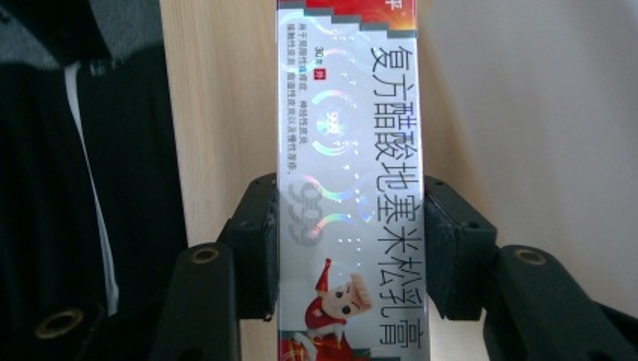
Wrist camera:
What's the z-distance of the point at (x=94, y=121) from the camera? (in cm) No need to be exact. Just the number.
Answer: 27
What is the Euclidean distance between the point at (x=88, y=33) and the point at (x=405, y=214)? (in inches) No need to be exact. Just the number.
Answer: 16
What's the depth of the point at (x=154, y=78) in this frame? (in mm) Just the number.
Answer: 271
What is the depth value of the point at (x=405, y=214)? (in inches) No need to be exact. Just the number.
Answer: 3
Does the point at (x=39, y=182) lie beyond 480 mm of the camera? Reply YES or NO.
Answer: NO
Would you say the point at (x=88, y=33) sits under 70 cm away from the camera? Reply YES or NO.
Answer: YES
